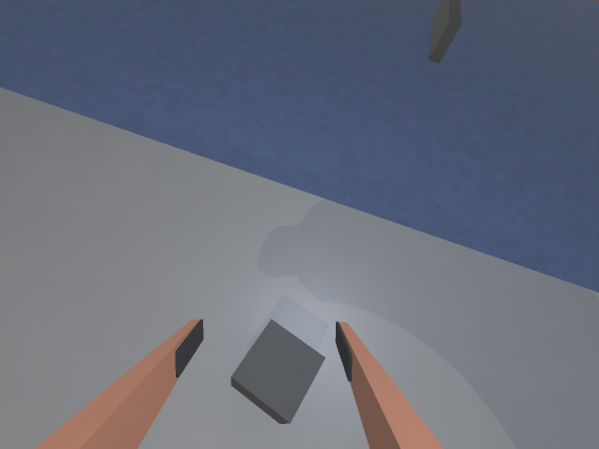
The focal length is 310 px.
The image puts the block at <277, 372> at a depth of 0.21m.
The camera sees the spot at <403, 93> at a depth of 1.75m.
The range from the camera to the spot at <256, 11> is 1.98m.
